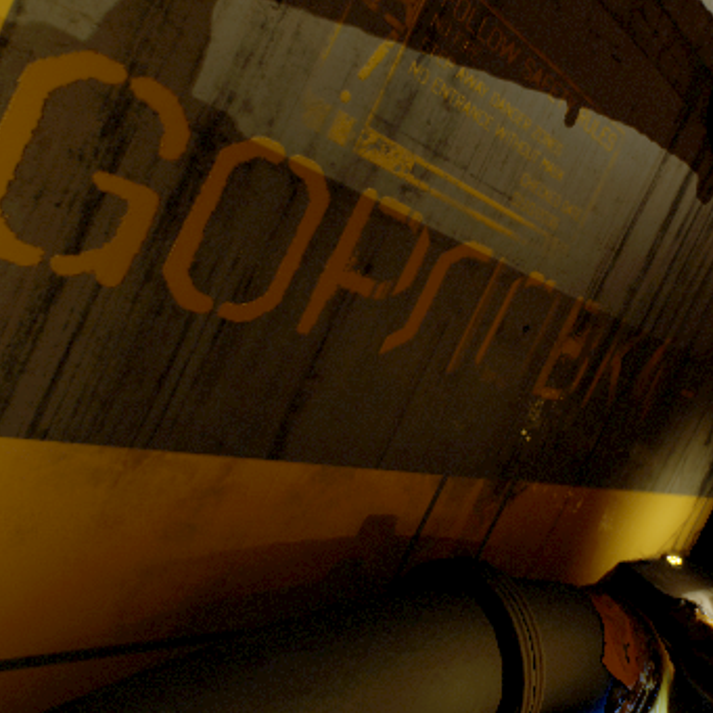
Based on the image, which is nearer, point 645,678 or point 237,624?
point 237,624

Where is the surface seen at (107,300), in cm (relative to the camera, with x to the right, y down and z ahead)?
(-93, -24, 274)

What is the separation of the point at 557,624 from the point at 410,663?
3.98ft

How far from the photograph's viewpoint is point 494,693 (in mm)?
3281

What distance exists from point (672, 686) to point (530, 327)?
12.1 ft

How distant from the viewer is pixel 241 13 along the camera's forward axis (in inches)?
97.5

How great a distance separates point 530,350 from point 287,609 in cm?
213

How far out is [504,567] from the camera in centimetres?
537

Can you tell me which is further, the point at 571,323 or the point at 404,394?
the point at 571,323

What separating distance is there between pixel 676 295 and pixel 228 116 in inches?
159

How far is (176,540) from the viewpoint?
3.45 meters

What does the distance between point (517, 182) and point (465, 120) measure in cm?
57

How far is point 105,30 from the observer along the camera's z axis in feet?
7.53

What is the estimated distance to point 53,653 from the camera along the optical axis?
11.0 ft

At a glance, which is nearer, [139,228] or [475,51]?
[139,228]

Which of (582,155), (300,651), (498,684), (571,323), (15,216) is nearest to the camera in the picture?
(15,216)

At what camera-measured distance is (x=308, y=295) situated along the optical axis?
3216 millimetres

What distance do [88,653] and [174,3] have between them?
9.41 ft

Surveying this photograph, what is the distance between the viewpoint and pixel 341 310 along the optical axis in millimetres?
3362

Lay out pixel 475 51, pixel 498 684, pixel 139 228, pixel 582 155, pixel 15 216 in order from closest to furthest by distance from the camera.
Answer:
pixel 15 216
pixel 139 228
pixel 475 51
pixel 498 684
pixel 582 155

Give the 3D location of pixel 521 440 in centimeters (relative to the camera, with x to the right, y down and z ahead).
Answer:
(120, 58, 475)

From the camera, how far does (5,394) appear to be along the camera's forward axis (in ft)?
8.88

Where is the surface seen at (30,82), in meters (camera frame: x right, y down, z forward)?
(-1.04, -0.90, 2.27)
